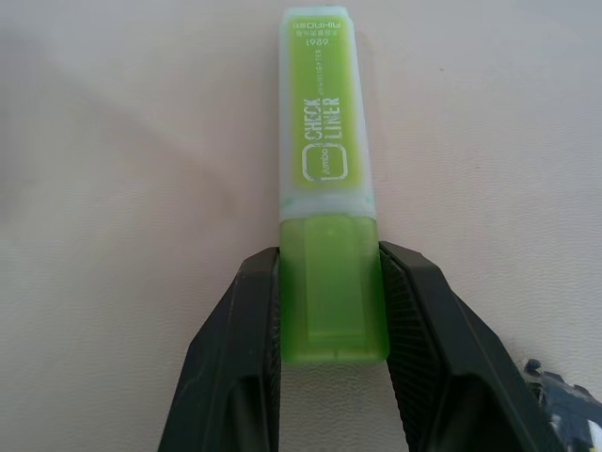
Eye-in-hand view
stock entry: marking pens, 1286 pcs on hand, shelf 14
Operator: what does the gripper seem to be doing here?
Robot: gripping or picking up a highlighter
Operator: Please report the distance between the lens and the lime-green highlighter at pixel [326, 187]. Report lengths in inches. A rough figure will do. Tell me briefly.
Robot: Maybe 4 inches.
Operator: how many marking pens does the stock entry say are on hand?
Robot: the entry lists 1286 pcs on hand.
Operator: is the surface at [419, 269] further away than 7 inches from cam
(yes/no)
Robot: No
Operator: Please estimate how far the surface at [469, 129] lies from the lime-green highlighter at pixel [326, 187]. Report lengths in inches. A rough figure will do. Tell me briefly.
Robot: Approximately 2 inches.
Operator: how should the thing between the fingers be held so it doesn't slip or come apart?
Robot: grip the sides firmly, without pulling the cap off
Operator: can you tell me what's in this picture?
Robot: a black two-fingered gripper is closed around the capped end of a green highlighter on a pale surface, with part of a dark, blue and white item in the bottom right corner.
